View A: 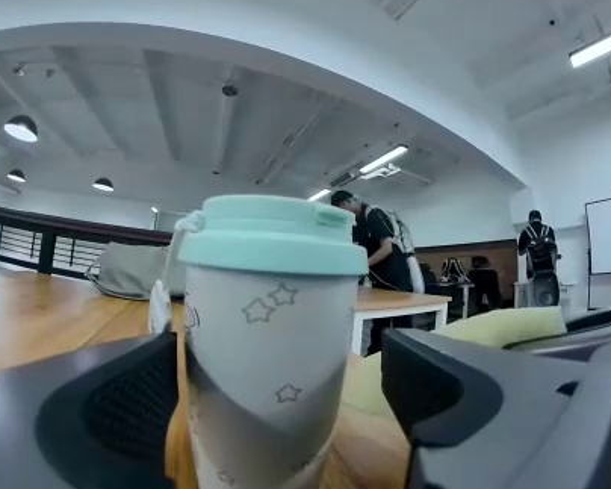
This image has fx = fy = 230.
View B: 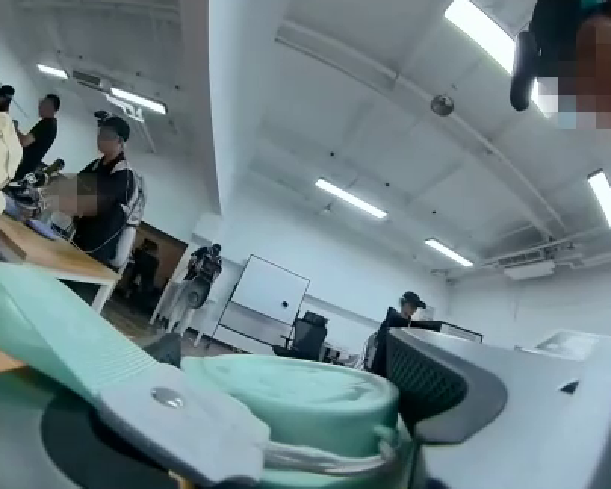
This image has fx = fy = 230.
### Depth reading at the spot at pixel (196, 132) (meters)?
1.84

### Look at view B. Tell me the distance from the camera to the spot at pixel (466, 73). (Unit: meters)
1.65

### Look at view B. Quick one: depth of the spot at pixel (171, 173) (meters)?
3.76

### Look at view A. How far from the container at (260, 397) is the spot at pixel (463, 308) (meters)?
4.00

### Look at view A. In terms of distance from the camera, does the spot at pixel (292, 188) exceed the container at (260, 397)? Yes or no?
yes

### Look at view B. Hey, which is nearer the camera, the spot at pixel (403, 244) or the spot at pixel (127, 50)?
spot at pixel (127, 50)

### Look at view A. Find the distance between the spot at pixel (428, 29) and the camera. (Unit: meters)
1.71

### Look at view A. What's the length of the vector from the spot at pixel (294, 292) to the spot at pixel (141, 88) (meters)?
4.33

